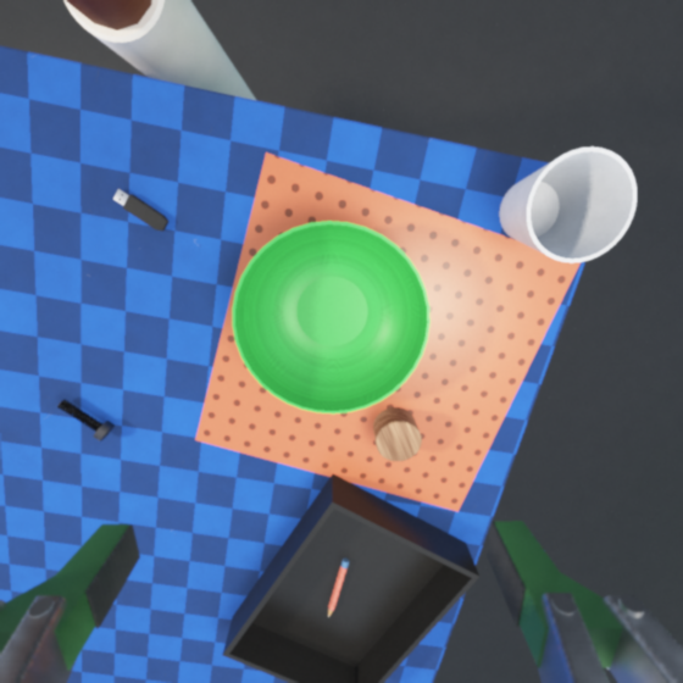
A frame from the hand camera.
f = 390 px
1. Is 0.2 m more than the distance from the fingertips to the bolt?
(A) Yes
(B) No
B
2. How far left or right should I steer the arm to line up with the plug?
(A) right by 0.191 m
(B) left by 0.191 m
B
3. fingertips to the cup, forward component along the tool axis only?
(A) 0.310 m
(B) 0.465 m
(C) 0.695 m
A
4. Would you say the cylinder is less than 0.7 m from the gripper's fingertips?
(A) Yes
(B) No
A
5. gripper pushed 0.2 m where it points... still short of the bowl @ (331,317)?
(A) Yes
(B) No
A
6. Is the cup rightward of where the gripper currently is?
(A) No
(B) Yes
B
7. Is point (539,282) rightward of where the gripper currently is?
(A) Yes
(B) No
A
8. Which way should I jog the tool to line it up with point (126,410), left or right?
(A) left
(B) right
A
